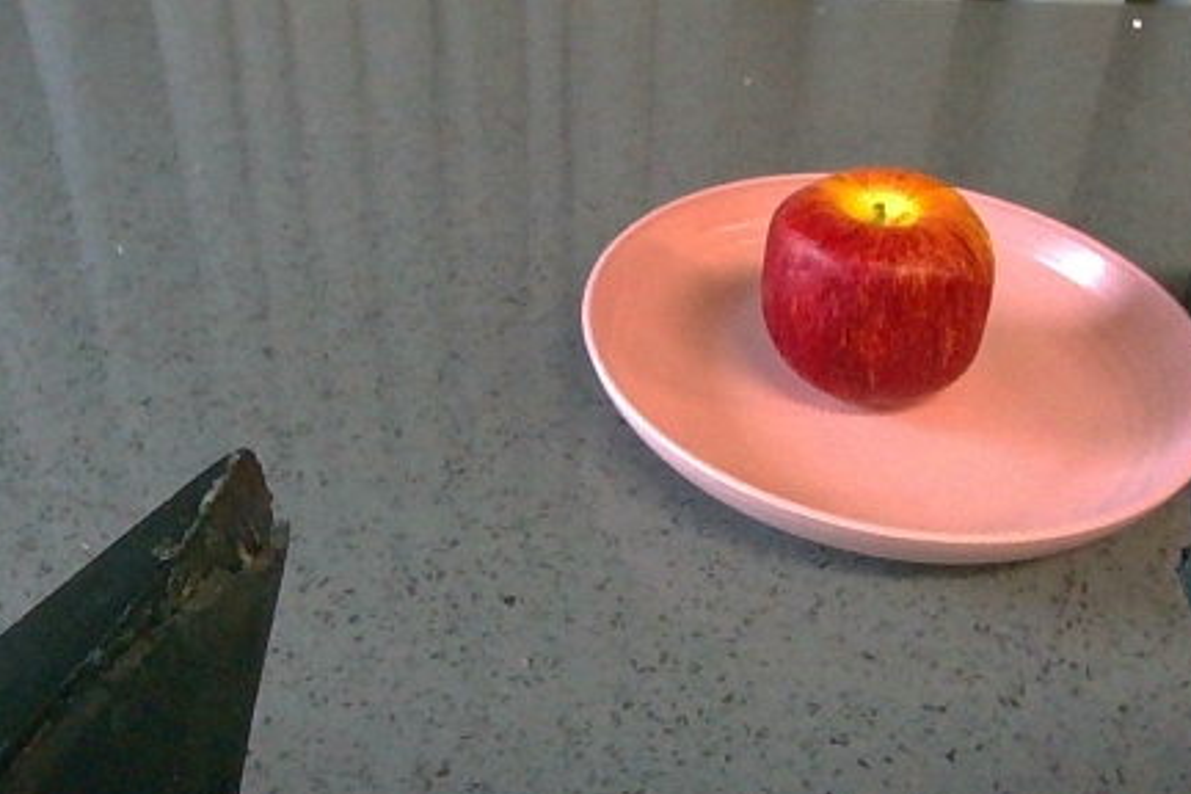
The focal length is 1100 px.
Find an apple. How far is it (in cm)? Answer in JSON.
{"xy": [875, 257], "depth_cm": 30.5}
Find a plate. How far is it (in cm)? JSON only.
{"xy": [1084, 417], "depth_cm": 33.6}
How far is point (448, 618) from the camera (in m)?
0.272
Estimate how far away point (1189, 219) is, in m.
0.466
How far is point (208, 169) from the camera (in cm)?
49.3
